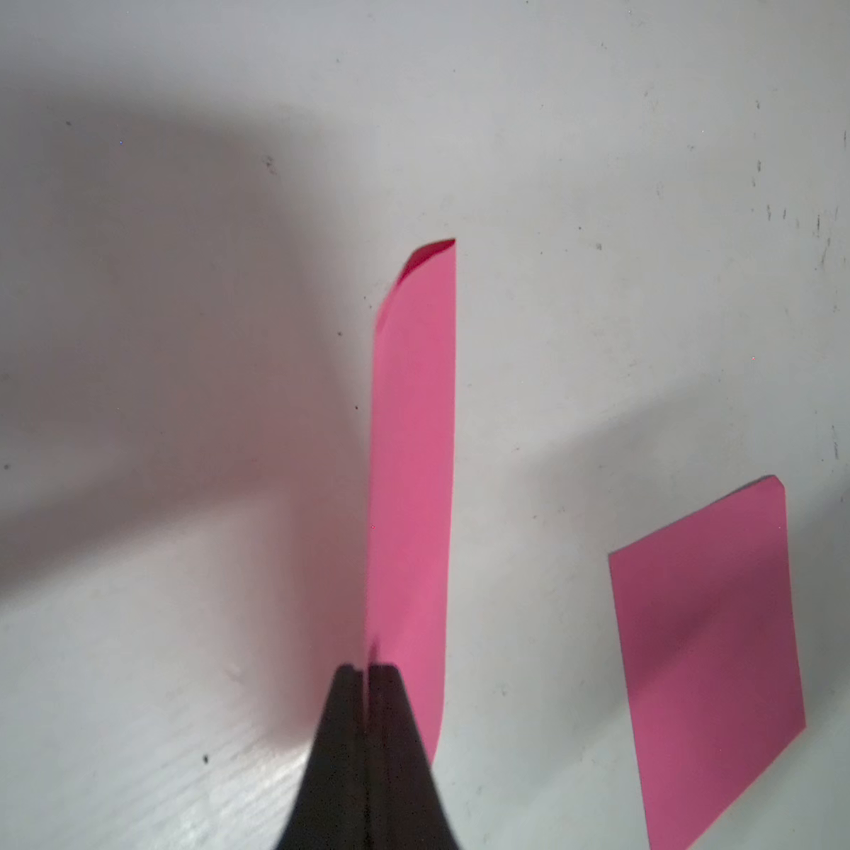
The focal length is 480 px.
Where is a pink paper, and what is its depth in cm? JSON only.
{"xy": [700, 579], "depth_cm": 23.9}
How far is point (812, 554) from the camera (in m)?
0.291
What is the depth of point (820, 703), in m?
0.291
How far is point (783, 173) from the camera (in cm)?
28.9
